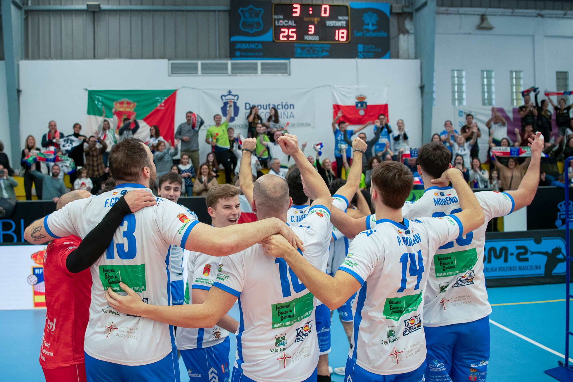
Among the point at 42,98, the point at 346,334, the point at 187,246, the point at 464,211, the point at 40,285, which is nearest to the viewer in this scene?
the point at 187,246

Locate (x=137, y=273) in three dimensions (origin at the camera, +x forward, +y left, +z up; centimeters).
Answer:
(244, 85, -47)

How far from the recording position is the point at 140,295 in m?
2.44

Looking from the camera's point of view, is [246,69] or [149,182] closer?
[149,182]

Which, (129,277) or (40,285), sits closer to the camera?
(129,277)

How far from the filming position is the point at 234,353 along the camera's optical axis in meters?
5.73

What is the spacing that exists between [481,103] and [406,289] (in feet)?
52.7

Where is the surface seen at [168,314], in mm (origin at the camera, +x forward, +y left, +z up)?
(2324, 645, -673)

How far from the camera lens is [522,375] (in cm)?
495

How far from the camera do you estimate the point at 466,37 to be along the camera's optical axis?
16.6 metres

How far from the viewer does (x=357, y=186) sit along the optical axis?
3.39 m

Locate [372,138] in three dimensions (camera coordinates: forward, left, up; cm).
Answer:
(1480, -298, 183)

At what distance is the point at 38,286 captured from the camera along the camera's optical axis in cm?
752

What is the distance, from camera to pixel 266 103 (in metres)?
14.9

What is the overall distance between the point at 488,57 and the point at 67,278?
1773 centimetres

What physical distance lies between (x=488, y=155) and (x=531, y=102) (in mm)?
2850

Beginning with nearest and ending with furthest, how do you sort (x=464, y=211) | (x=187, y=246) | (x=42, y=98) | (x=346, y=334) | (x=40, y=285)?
(x=187, y=246) < (x=464, y=211) < (x=346, y=334) < (x=40, y=285) < (x=42, y=98)

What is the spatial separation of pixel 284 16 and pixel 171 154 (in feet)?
20.4

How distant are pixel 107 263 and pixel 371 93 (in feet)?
46.1

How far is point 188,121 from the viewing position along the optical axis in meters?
13.5

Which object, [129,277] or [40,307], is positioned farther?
[40,307]

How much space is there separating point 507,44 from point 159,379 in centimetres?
1856

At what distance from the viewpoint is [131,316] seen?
7.97 ft
